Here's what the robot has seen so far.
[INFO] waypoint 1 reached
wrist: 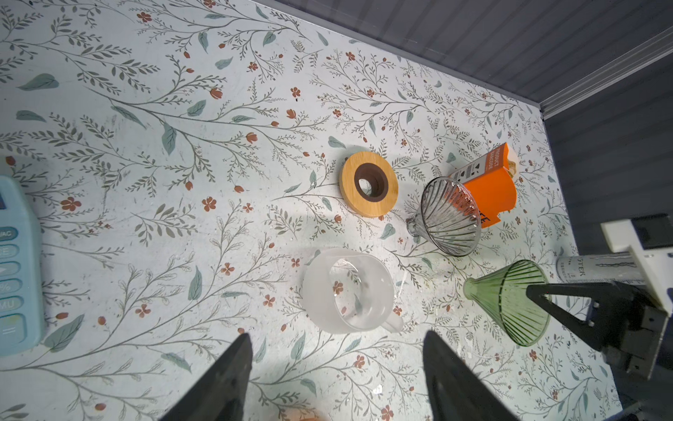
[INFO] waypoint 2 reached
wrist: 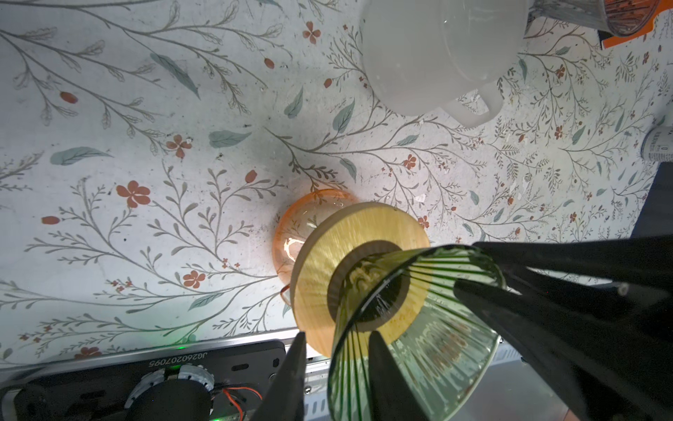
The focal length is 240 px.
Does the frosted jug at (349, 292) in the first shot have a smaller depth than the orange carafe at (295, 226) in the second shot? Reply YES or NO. NO
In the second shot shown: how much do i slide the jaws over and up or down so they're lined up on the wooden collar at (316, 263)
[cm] left by 1.0 and up by 0.4
